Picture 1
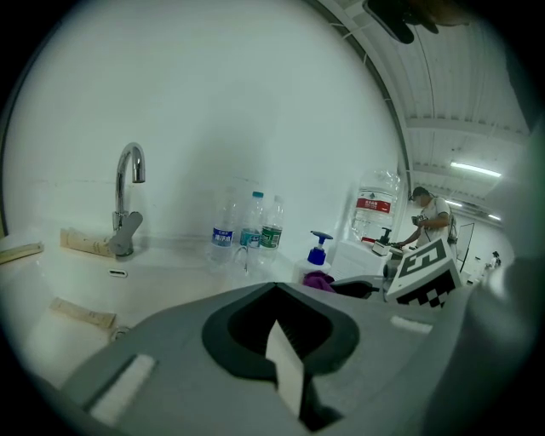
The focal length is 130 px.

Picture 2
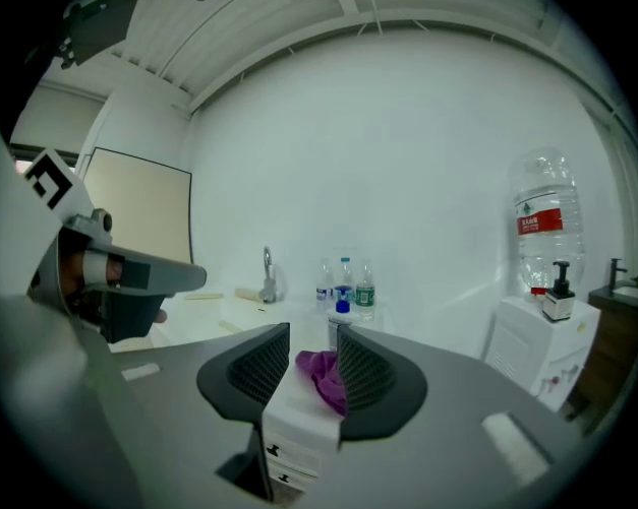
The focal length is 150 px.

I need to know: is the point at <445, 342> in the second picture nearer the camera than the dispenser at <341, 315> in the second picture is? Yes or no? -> no
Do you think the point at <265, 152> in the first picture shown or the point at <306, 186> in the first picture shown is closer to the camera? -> the point at <265, 152> in the first picture shown
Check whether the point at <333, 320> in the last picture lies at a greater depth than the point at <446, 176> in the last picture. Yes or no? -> no
